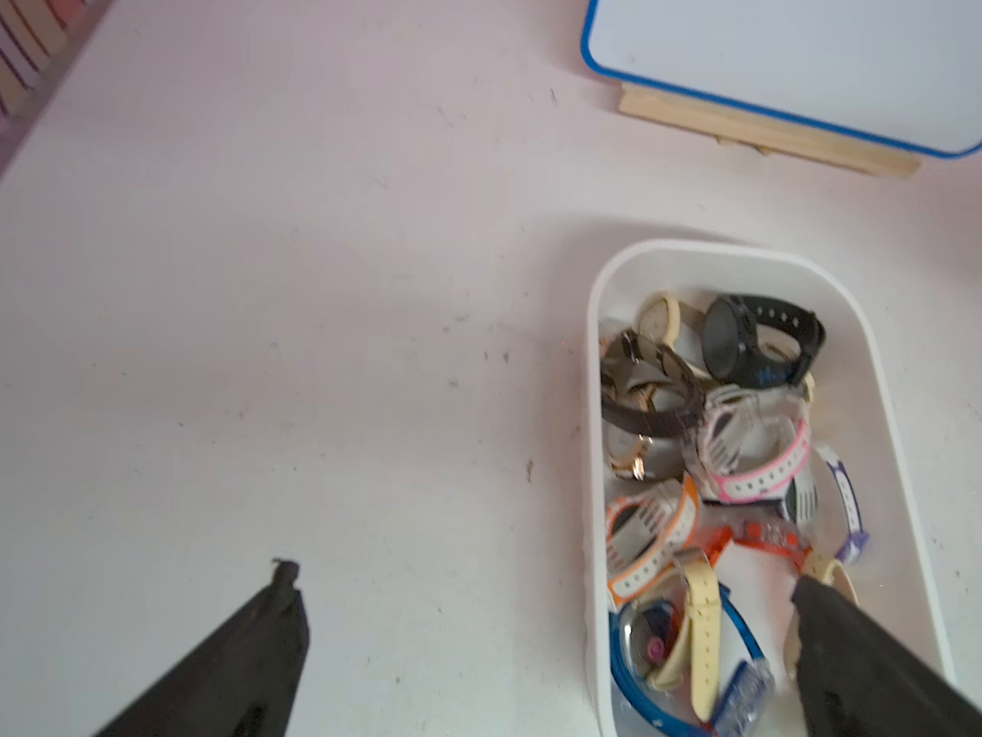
<question>how far ahead along the gripper direction is the watch at column 737, row 360
Report lengths in millimetres. Format: JSON</question>
<answer>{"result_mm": 183}</answer>
<question>how far ahead along the gripper direction is the blue-framed whiteboard at column 880, row 5
Report lengths in millimetres. Format: JSON</question>
<answer>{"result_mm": 287}</answer>
<question>The blue-framed whiteboard at column 880, row 5, relative to the gripper: left side or right side? Format: JSON</question>
<answer>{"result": "right"}</answer>
<question>is the gripper right of the watch at column 737, row 360
Format: JSON</question>
<answer>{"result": false}</answer>
<question>How far is the blue-framed whiteboard at column 880, row 5 displaced vertically from the end effector's aim, in the end effector frame, in millimetres? Format: JSON Count up as positive.</question>
<answer>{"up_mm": 107}</answer>
